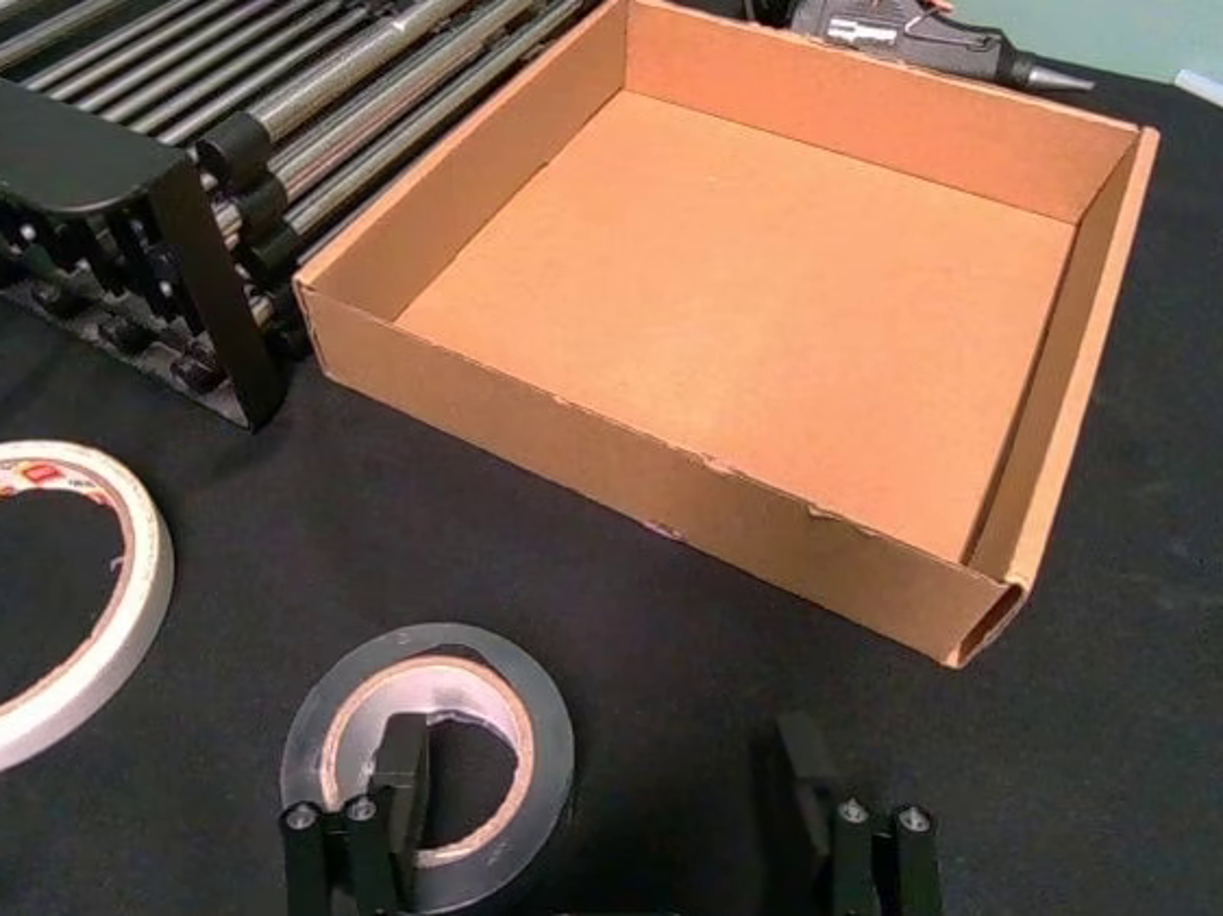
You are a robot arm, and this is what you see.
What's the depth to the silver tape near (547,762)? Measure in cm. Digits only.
18.4
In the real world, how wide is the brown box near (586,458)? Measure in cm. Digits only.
20.3
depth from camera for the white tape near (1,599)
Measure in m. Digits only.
0.223
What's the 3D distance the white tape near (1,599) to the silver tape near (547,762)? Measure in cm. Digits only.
15.3
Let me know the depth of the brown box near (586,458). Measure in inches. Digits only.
8.9
